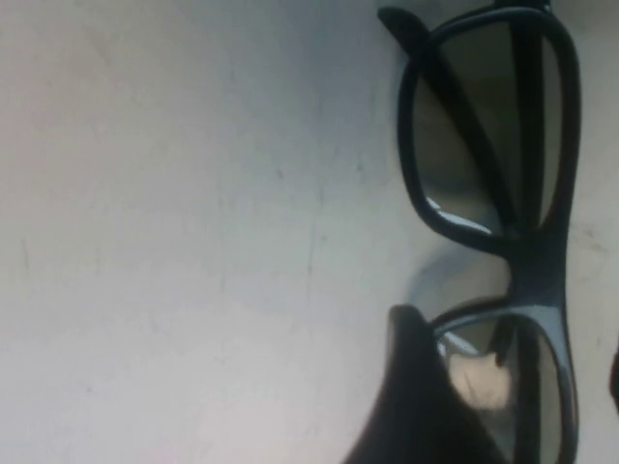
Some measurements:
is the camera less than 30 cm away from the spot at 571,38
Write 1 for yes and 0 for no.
1
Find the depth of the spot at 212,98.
approx. 17.3 cm
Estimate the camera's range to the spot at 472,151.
approx. 18.4 cm
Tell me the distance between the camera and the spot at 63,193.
approx. 17.3 cm
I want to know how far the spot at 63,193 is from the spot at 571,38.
approx. 15.7 cm
